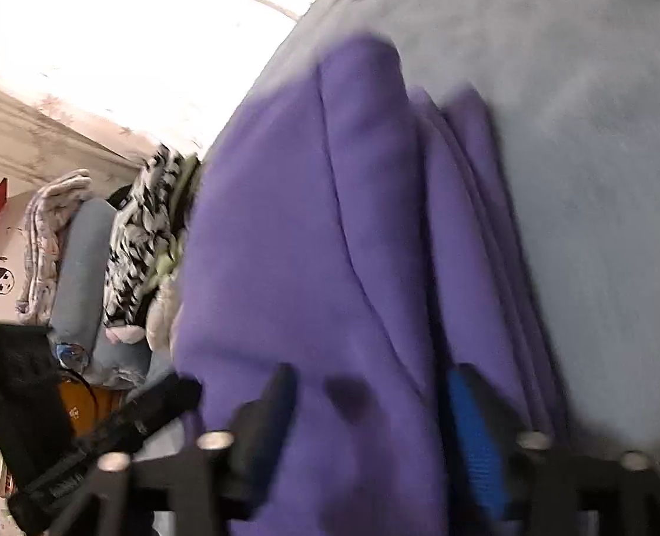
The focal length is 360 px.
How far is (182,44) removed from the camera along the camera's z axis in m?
1.109

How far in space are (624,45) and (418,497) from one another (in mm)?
235

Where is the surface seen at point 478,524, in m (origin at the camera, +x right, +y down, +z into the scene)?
(0.053, 0.097, 0.102)

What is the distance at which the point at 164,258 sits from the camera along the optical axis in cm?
53.1

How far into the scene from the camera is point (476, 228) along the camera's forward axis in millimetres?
131

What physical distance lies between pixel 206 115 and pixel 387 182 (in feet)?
4.756

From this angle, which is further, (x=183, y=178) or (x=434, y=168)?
(x=183, y=178)

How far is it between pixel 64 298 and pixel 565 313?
1261 mm

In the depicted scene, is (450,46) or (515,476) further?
(450,46)

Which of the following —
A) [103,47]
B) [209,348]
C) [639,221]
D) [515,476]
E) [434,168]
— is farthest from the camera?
[103,47]

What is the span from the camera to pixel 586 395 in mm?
98

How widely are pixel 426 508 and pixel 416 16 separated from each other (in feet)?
1.437

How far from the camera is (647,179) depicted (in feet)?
0.325

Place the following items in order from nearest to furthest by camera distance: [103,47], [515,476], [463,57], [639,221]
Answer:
[515,476], [639,221], [463,57], [103,47]

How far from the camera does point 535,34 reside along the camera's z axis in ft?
0.574

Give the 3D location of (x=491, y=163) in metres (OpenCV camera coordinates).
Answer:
(0.082, -0.055, 0.167)

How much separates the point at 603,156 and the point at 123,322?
76.8cm

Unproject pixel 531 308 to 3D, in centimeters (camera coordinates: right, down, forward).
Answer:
(8.2, 1.6, 12.9)

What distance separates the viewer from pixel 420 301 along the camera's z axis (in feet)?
0.401

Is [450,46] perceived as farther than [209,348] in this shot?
Yes

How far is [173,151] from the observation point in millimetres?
609

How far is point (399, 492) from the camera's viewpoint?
10.2cm

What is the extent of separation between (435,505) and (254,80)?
4.716ft
